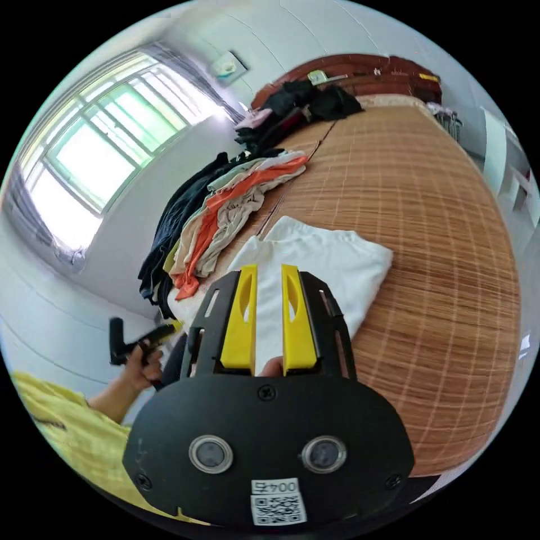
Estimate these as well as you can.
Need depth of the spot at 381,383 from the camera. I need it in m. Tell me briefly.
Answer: Maybe 0.193m.
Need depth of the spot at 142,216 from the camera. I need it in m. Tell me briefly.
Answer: Maybe 1.435m.
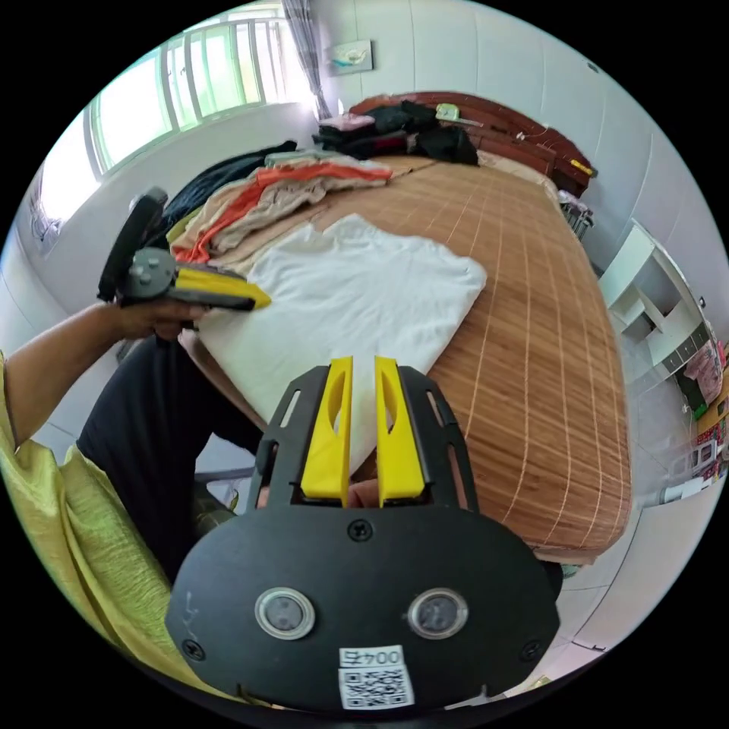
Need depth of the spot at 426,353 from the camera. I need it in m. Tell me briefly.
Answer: Maybe 0.248m.
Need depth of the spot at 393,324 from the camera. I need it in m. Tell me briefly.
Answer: Maybe 0.277m.
